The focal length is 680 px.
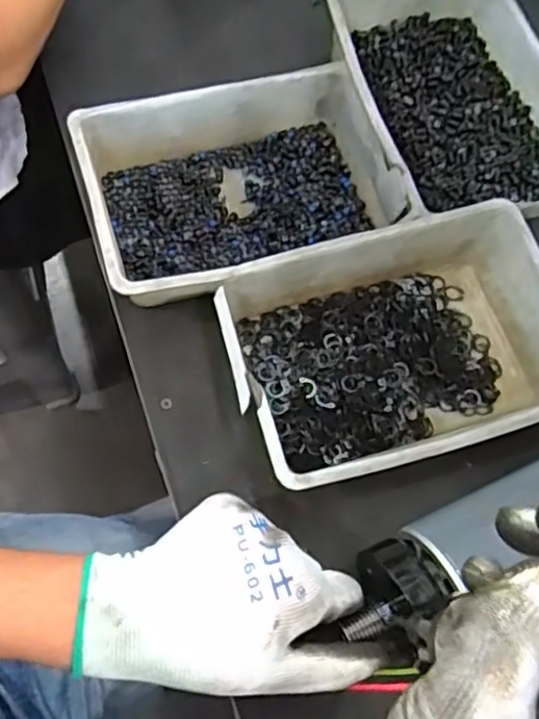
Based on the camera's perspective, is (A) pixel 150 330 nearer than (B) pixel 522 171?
Yes

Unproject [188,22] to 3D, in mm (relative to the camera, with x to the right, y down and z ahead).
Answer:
(-72, -292, 603)

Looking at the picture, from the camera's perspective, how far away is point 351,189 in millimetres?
514

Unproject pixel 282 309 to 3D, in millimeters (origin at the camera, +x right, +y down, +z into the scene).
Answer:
(7, -33, 464)

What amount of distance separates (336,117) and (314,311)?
0.161 metres

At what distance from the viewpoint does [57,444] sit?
1.185 metres

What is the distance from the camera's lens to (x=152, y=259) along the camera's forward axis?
46.5cm

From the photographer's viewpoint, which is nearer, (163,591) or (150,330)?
(163,591)

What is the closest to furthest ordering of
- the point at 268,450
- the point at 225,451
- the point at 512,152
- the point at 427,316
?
the point at 268,450, the point at 225,451, the point at 427,316, the point at 512,152

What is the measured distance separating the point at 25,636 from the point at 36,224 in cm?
46.2

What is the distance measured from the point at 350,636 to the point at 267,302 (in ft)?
0.701

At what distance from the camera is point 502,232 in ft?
1.529

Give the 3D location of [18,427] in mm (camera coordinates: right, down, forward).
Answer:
(-457, 123, 1180)

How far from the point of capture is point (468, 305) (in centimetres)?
48.8

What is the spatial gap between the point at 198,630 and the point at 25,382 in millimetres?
880

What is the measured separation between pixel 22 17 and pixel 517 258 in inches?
14.48

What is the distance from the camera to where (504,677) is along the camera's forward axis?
0.184 metres

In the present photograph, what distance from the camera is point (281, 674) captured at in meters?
0.329

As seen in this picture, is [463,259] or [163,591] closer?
[163,591]

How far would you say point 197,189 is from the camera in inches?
19.31

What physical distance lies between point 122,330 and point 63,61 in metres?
0.261

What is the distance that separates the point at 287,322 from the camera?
45.9 cm

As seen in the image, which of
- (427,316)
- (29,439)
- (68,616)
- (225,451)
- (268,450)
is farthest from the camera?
(29,439)
